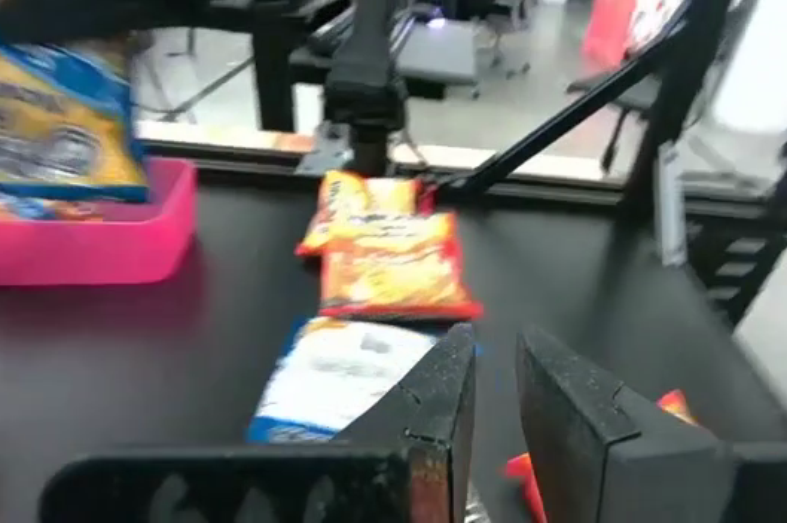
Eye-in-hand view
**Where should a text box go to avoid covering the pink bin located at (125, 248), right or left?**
right

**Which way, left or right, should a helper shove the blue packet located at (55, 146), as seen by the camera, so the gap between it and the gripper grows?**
left

